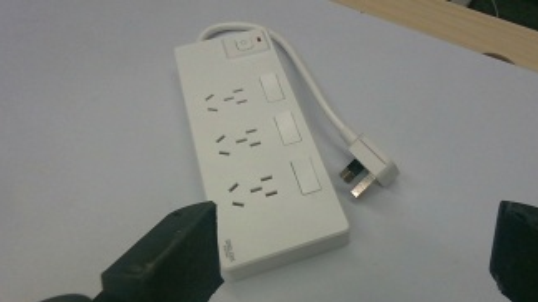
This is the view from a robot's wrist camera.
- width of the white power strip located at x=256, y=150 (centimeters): 8.4
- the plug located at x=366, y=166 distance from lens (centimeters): 25.1
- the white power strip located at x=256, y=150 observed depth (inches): 10.4
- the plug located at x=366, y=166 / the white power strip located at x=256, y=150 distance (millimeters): 81
